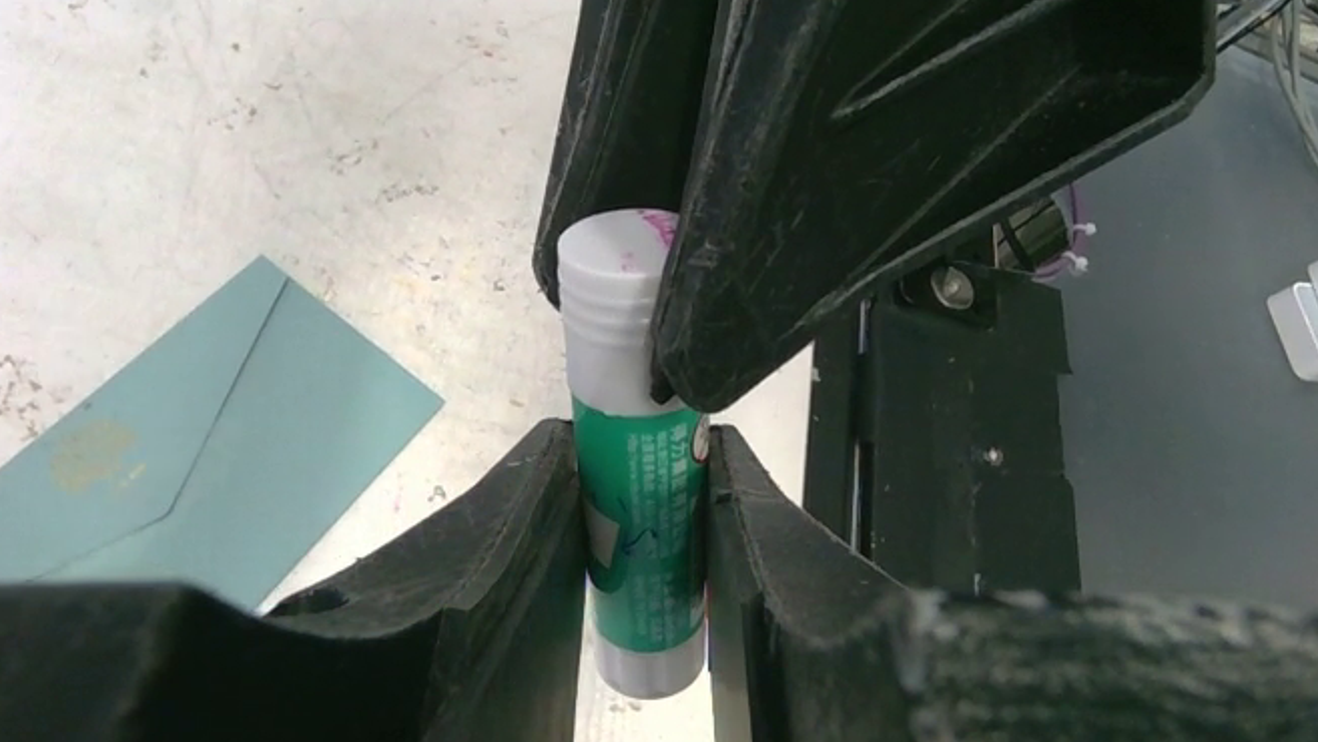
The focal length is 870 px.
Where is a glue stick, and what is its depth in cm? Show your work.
Location: (636, 436)
Opposite edges: (578, 460), (705, 447)
Size in the image = √((705 − 578)² + (460 − 447)²) = 128 px
True size ≈ 1.8 cm
Depth = focal length × true size ÷ size in the image = 870 × 1.8 ÷ 128 = 12.2 cm
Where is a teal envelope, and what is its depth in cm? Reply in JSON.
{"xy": [199, 470], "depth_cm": 35.7}
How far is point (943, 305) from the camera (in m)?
0.528
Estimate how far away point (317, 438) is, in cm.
37.8
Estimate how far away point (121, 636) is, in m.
0.033
